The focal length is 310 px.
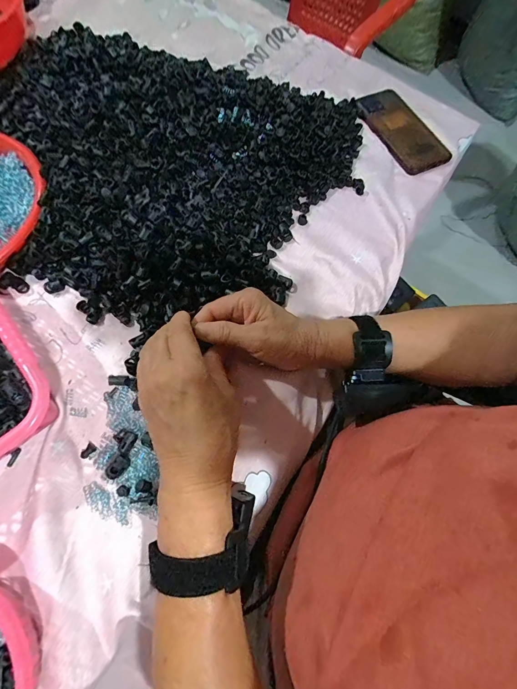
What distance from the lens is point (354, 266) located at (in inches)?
15.41

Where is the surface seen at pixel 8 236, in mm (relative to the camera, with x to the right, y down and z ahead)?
(-303, -131, 378)

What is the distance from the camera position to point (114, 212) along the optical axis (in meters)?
0.35

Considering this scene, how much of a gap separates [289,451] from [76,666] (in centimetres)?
24.9

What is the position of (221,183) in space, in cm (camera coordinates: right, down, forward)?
(-4.8, -21.1, 40.9)

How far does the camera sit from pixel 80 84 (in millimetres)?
411

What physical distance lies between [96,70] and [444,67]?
187.9 cm

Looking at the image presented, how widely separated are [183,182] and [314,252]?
193 mm

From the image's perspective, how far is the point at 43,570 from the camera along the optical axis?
268 mm

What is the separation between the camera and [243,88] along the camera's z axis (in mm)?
431

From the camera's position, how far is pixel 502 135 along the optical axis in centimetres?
133.0

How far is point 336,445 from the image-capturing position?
0.35 m

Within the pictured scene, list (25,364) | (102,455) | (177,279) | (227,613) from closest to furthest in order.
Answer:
(227,613)
(25,364)
(102,455)
(177,279)

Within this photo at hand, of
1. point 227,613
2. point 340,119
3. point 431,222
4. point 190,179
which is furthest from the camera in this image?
point 431,222

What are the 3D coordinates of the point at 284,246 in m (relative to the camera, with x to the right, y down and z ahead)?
(0.033, -0.126, 0.402)

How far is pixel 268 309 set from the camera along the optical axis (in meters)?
0.29

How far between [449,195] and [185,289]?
3.971 ft

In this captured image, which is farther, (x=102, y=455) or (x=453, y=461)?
(x=102, y=455)

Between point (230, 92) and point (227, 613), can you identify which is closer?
point (227, 613)

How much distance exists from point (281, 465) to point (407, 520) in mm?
140

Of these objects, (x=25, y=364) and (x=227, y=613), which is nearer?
(x=227, y=613)

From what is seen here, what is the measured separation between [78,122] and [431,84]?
76.05 inches

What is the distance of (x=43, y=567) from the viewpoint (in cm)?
26.9
